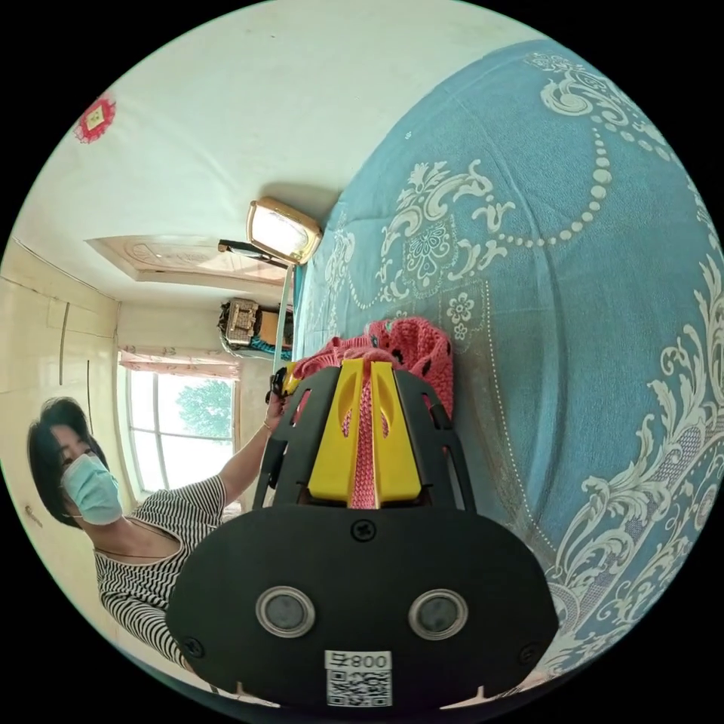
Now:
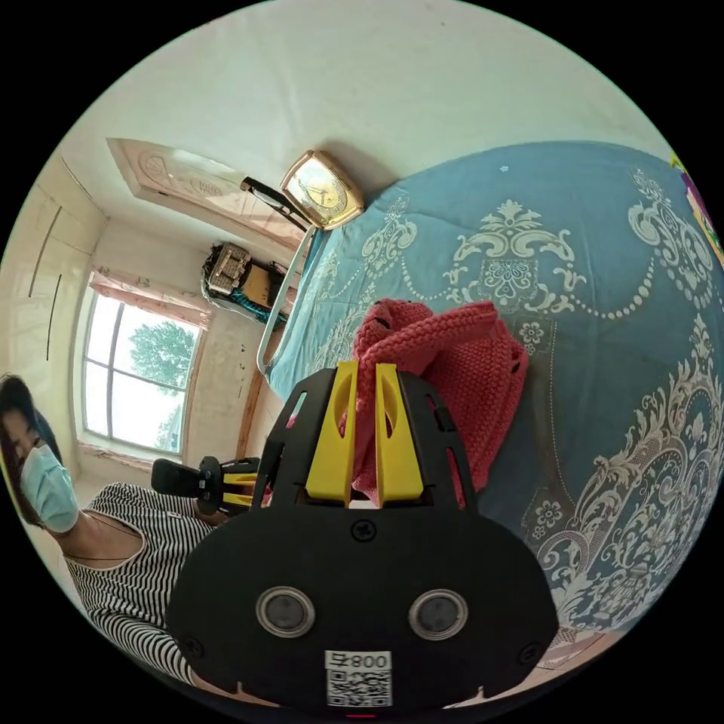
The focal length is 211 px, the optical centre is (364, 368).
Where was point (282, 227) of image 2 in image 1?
[273, 271]
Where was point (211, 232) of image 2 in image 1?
[215, 293]
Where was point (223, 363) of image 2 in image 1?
[261, 407]
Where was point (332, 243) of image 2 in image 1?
[308, 276]
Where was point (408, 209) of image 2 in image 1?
[347, 220]
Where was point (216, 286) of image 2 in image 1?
[234, 339]
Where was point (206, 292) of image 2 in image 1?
[227, 347]
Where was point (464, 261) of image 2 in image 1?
[389, 253]
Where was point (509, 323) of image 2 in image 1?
[434, 308]
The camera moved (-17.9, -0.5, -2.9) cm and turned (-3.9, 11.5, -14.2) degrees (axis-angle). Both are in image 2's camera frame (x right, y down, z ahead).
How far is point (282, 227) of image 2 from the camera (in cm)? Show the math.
Same point in image 1: (273, 271)
Lens distortion: too large to triangulate
Estimated depth ≈ 143.1 cm
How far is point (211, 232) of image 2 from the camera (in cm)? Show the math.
Same point in image 1: (215, 293)
Lens distortion: too large to triangulate
Estimated depth ≈ 154.1 cm
